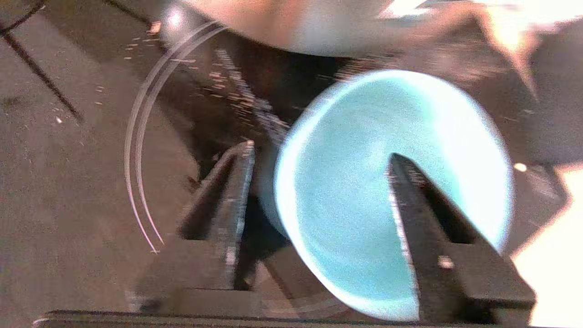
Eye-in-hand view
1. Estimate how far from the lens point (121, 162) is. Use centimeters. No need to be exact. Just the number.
18
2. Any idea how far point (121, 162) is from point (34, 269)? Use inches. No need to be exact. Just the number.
3
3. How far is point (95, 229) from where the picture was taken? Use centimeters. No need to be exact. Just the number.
18
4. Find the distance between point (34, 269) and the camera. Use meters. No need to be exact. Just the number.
0.17
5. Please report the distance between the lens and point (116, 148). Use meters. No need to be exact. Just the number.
0.18
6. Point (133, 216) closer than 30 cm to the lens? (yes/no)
Yes
